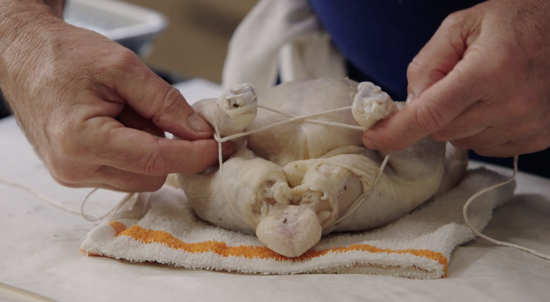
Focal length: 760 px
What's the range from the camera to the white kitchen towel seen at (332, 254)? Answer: Approx. 45.0 cm
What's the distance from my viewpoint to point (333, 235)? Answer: Approx. 49.4 cm
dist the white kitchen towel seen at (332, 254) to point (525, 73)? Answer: Approx. 16.4 cm
